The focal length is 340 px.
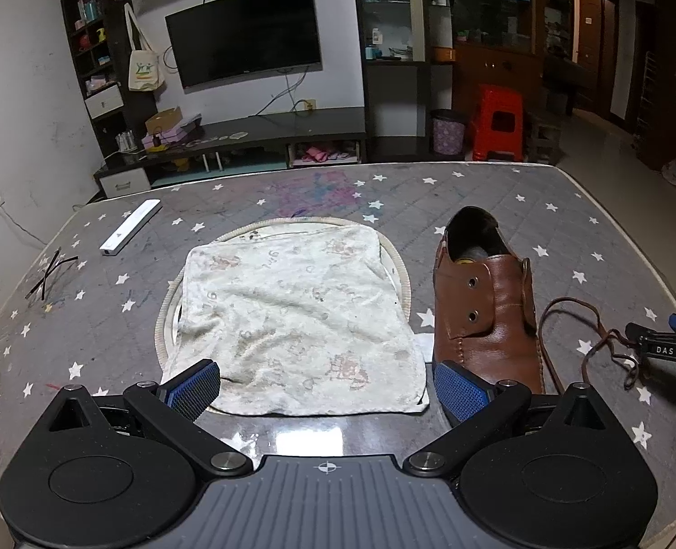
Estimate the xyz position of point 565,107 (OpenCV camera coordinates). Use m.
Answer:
(2.757, -2.022, 3.001)

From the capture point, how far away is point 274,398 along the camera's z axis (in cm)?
28.6

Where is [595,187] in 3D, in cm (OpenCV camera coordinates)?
(178.0, -60.8, 176.5)

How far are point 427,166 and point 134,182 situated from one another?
2113 millimetres

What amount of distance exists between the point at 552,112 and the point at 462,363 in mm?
4111

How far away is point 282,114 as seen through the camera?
85.50 inches

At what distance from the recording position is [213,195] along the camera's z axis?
1.934 ft

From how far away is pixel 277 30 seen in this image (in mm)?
1755

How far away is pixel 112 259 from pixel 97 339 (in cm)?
18.2

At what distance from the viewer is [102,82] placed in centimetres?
165.4

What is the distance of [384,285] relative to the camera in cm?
38.5

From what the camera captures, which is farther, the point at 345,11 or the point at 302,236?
the point at 345,11

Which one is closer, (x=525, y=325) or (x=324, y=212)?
(x=525, y=325)

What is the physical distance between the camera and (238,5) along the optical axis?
159.7 cm

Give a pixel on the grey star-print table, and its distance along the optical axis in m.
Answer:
(486, 197), 0.514 m

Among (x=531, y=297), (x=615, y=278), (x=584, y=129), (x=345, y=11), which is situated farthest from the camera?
(x=584, y=129)

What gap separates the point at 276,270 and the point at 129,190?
2.17m

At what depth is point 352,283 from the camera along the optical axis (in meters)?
0.39
